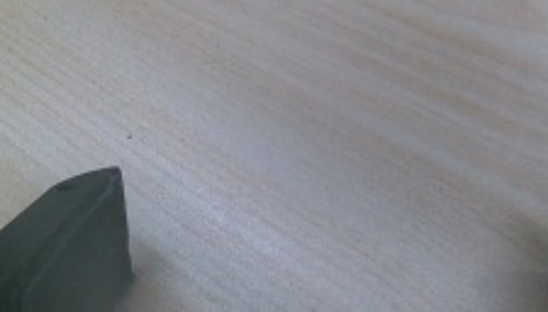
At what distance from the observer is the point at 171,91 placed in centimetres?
12.5

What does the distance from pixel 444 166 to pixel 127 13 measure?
0.287 ft

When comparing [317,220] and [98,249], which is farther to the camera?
[317,220]

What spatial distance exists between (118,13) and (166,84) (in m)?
0.027

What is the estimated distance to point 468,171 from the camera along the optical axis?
11.2cm

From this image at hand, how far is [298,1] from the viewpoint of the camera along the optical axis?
13.8cm

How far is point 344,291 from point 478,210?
0.108 feet

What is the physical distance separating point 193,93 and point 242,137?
0.055ft

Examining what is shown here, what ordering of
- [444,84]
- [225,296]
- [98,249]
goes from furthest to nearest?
1. [444,84]
2. [225,296]
3. [98,249]

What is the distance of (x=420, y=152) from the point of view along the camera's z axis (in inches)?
4.51

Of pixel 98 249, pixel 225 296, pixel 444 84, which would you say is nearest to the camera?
pixel 98 249

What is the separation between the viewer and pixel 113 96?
12.5 centimetres

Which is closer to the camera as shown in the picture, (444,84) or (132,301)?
(132,301)

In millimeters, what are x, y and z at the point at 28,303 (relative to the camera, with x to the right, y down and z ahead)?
(-28, 17, 62)

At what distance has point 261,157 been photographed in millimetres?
116

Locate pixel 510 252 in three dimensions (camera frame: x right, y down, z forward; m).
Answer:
(0.047, 0.019, 0.103)

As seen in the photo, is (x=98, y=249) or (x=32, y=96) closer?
(x=98, y=249)

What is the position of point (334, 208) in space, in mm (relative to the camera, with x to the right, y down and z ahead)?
(13, 11, 109)

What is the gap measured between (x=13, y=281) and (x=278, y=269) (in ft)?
0.174

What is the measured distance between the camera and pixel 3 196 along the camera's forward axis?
114 mm

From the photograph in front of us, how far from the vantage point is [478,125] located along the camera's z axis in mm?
117

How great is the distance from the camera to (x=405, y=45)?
5.09 inches
